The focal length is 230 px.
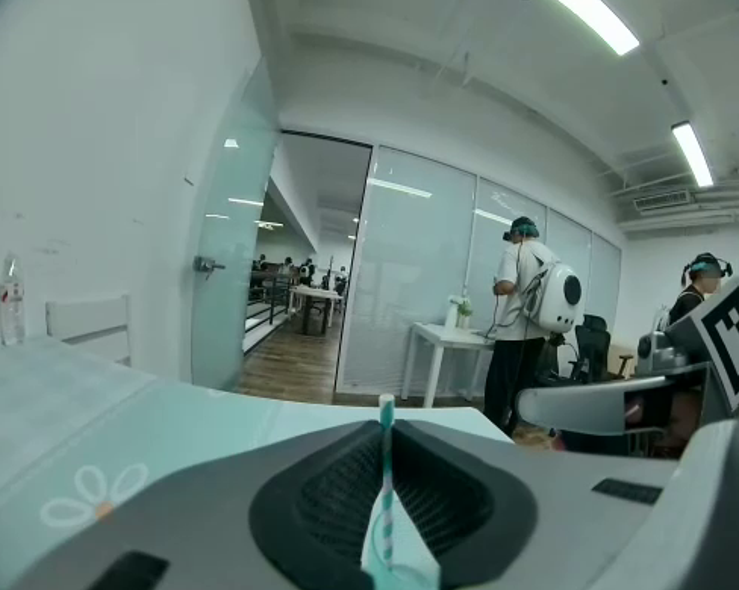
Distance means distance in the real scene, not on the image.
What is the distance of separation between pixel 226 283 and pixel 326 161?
1.689 metres

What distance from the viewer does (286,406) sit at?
0.395 m

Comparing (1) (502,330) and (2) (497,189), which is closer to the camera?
(1) (502,330)

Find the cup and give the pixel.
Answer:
(402, 587)

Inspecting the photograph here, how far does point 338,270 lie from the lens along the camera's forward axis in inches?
132.57

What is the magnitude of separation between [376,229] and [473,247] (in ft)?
3.160

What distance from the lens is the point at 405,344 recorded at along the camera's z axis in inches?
78.92

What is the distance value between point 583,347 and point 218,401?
308.6 centimetres

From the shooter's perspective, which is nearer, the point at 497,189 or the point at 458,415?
the point at 458,415

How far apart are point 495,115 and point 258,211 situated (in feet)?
9.014

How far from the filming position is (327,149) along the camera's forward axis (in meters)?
2.052

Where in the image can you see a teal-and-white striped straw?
(386,481)

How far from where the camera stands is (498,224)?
2112 mm

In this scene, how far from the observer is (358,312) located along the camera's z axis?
1925 mm

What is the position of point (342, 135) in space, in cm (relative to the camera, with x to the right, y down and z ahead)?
(-25.2, -143.3, 182.7)

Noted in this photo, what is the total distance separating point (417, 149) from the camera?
1.941 m

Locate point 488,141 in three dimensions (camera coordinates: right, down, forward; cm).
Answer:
(126.5, -170.1, 205.2)

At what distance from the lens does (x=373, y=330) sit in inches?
76.96

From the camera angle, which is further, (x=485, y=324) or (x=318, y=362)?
(x=318, y=362)
